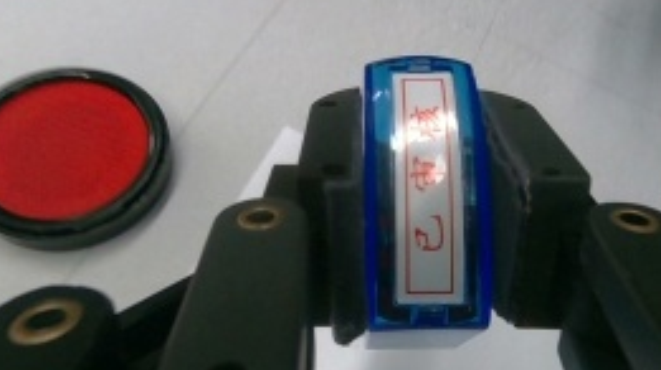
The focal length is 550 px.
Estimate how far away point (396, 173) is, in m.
0.084
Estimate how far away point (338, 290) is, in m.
0.086
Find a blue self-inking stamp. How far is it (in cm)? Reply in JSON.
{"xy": [426, 143], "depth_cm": 8.4}
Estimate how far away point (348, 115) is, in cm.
9.8
